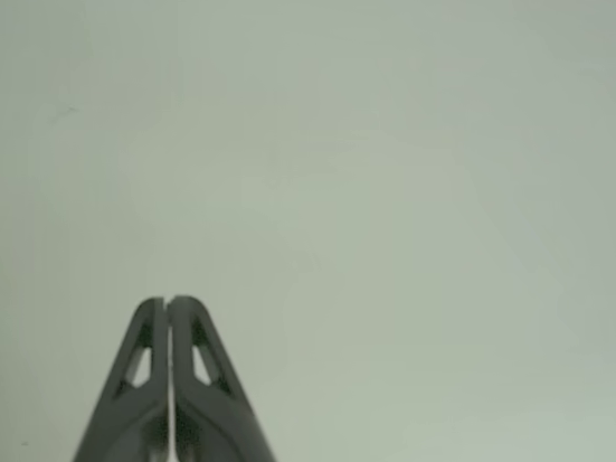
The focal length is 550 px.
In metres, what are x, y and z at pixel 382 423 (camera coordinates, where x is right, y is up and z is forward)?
(0.114, -0.299, 0.888)

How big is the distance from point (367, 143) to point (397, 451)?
1.721 ft

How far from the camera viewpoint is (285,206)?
684mm

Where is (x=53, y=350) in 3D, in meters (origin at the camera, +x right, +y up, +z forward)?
(-0.354, -0.169, 0.709)

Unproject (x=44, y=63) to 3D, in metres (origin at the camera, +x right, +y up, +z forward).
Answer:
(-0.276, 0.183, 0.547)

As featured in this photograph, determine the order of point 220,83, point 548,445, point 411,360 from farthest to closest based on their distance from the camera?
point 548,445
point 411,360
point 220,83

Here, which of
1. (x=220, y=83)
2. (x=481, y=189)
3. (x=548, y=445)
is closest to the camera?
(x=220, y=83)

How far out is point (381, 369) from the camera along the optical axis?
0.836 metres

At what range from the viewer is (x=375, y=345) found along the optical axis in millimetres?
812

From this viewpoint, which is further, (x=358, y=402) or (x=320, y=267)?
(x=358, y=402)

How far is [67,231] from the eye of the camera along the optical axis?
2.085ft

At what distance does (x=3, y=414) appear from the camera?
0.744 m

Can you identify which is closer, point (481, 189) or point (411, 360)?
point (481, 189)

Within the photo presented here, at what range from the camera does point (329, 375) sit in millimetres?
823

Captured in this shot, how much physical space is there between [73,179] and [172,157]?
0.400 ft

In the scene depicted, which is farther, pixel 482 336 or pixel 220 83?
pixel 482 336

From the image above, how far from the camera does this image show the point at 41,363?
2.348 feet

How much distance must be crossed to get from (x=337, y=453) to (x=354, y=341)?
22.7cm

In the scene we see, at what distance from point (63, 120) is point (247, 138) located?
8.26 inches

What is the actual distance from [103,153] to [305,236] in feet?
0.883

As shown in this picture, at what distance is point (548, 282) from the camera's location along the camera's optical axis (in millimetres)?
814

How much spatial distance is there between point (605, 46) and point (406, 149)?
0.717ft

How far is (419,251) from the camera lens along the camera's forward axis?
2.472ft
